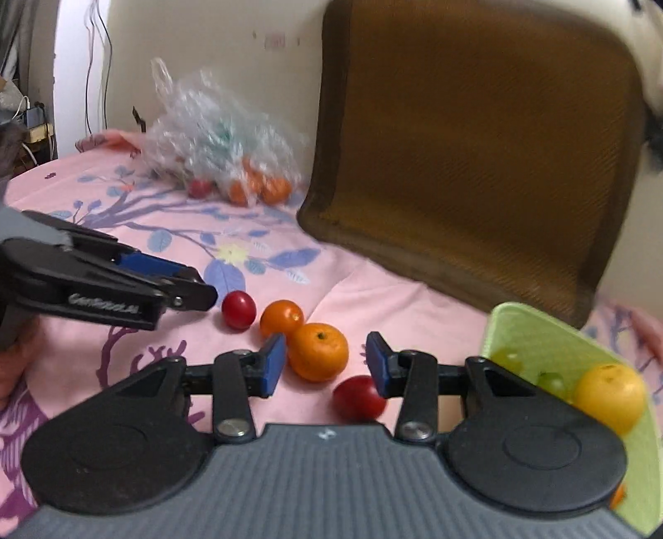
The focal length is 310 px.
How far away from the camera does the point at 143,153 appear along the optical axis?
13.93 inches

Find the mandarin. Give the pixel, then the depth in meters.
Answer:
[317,351], 0.164 meters

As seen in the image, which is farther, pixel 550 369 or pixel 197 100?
pixel 197 100

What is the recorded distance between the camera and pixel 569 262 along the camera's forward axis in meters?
0.26

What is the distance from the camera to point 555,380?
6.20 inches

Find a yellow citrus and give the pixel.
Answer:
(609,396)

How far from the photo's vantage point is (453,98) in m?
0.26

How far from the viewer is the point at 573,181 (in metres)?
0.23

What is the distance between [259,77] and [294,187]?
16.8cm

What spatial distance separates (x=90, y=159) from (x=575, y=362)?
733 mm

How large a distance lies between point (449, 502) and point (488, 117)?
1.038ft

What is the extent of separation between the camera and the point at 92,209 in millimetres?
291

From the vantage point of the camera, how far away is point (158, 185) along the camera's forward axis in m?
0.37

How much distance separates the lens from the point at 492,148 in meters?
0.26

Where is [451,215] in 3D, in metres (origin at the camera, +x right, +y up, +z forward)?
(0.140, 0.053, 0.311)

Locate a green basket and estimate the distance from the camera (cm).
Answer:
(534, 336), 18.3 cm

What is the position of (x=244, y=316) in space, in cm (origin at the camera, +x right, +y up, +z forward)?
(-4.9, -3.3, 19.0)

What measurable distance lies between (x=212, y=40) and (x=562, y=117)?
1.568 ft

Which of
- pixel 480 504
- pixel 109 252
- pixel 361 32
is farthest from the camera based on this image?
pixel 361 32

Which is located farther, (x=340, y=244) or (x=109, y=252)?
(x=340, y=244)
